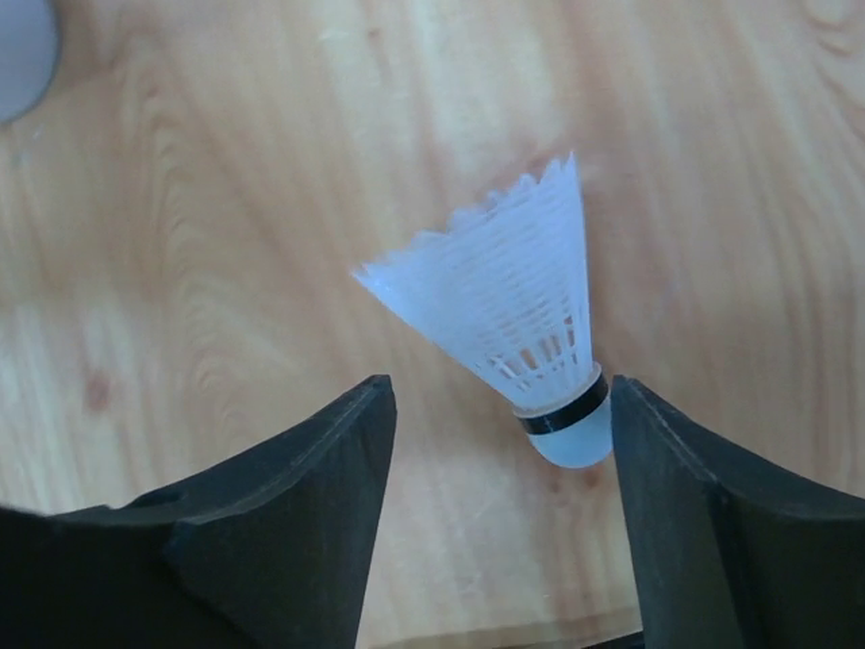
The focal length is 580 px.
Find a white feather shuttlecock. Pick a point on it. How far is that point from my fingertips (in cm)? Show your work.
Where the fingertips would meet: at (479, 391), depth ≈ 14.9 cm
White feather shuttlecock: at (516, 298), depth ≈ 17.3 cm
Forward = object depth - fingertip depth = 17.3 - 14.9 = 2.4 cm
Right of the fingertips ≈ 1.0 cm
Down from the fingertips ≈ -2.5 cm
Total distance = √(forward² + right² + down²) = √(2.4² + 1.0² + (-2.5)²) = 3.6 cm
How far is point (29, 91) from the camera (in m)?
0.202
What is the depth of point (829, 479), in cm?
16.4
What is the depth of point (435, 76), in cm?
17.9
